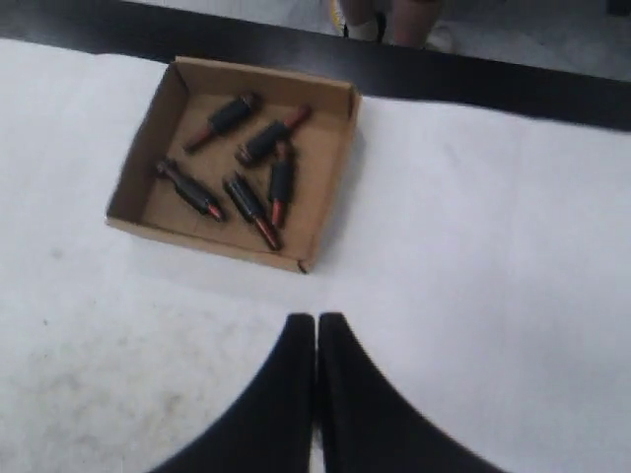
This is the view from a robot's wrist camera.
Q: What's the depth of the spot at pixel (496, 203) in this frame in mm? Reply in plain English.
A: 380 mm, roughly.
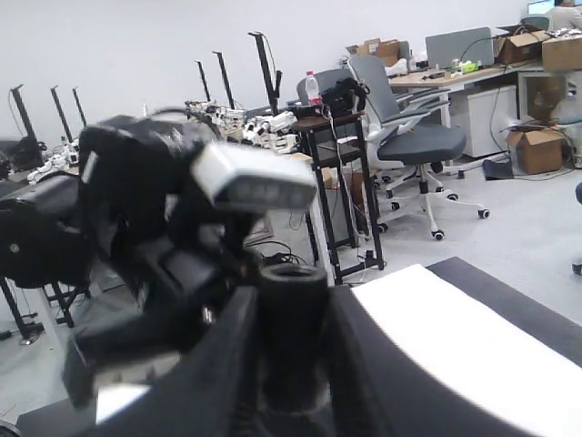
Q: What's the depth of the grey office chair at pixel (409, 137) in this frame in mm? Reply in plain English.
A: 2883 mm, roughly.
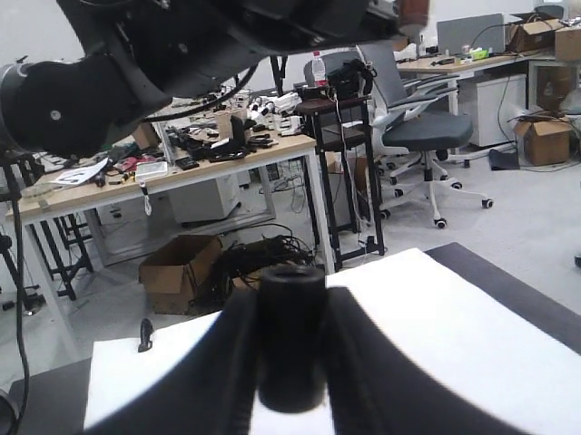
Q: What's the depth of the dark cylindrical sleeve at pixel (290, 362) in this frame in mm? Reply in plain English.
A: 106 mm, roughly.
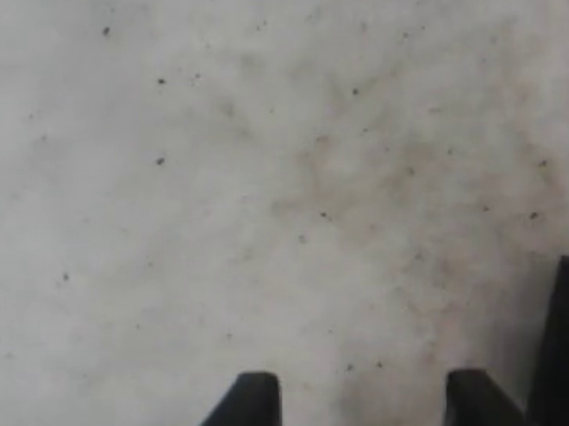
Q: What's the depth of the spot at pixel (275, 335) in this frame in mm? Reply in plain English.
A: 169 mm, roughly.
